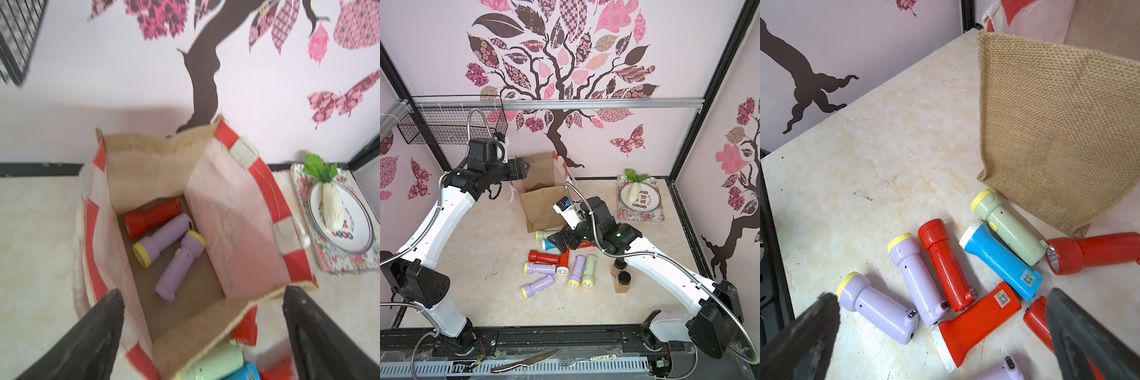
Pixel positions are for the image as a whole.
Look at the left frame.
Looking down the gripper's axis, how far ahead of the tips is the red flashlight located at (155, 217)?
Around 11.0 inches to go.
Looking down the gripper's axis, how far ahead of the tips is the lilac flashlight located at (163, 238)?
Around 9.8 inches to go.
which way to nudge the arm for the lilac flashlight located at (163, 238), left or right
Left, judging by the image.
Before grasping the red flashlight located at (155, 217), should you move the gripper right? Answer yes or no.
no
